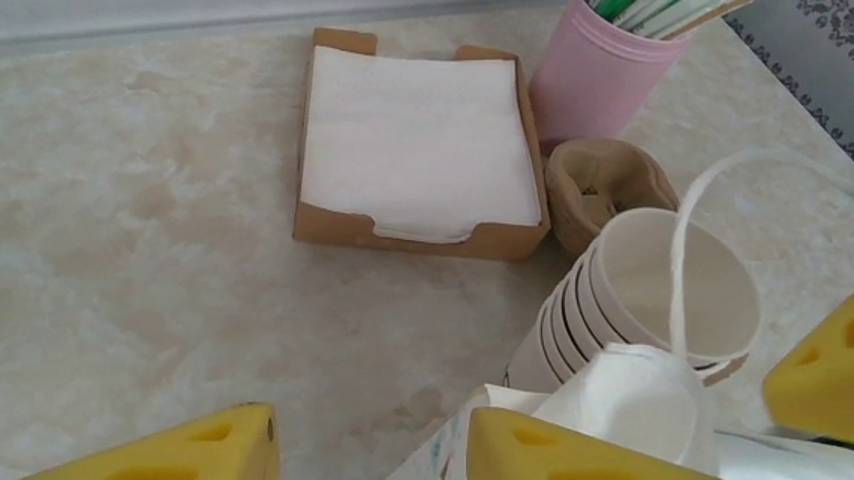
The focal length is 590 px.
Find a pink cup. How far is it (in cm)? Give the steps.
Pixel: (591, 80)
Endpoints: (545, 50), (646, 100)
Size in pixels = √((646 - 545)² + (100 - 50)²) = 113 px
Physical size ≈ 10.1 cm
Distance from the camera = focal length × physical size / size in pixels = 590 × 10.1 / 113 = 52.7 cm
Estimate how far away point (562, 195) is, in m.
0.476
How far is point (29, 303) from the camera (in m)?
0.435
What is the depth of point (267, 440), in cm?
8.6
